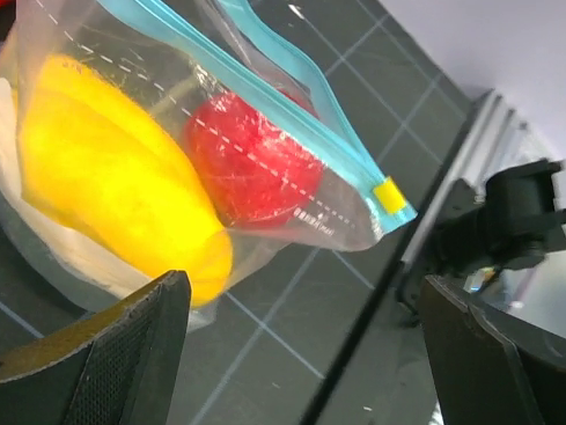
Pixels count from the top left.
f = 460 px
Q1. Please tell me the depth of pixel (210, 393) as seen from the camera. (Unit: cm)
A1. 34.2

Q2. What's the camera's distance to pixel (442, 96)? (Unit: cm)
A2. 61.5

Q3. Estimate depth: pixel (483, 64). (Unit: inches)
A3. 26.1

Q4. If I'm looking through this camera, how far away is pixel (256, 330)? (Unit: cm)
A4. 37.6

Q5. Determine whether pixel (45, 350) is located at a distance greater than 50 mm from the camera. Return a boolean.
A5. true

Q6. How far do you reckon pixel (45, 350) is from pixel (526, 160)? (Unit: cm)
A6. 70.0

